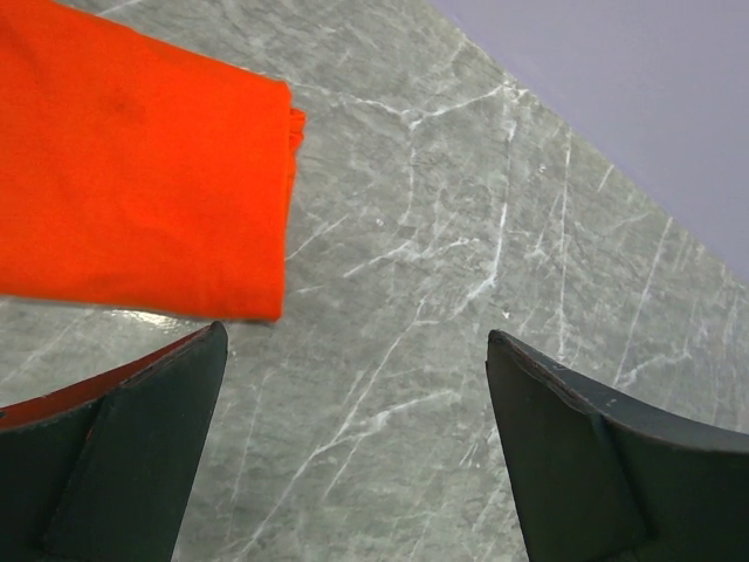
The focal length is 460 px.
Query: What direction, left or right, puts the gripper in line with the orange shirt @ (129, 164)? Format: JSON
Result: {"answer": "left"}
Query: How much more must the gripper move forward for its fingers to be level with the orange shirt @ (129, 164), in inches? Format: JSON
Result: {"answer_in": 6.9}
